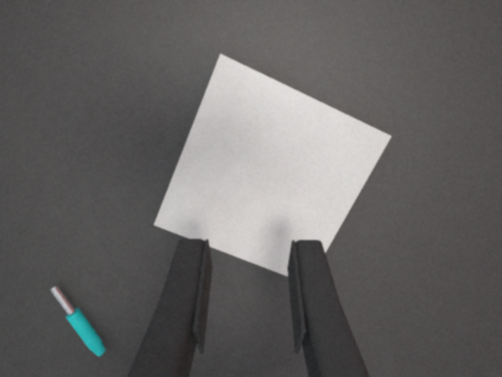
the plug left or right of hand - left
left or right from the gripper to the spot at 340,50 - right
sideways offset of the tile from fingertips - right by 0.8cm
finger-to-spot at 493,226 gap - 13.8cm
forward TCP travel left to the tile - 4.5cm
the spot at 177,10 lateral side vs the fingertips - left
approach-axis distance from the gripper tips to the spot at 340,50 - 7.5cm
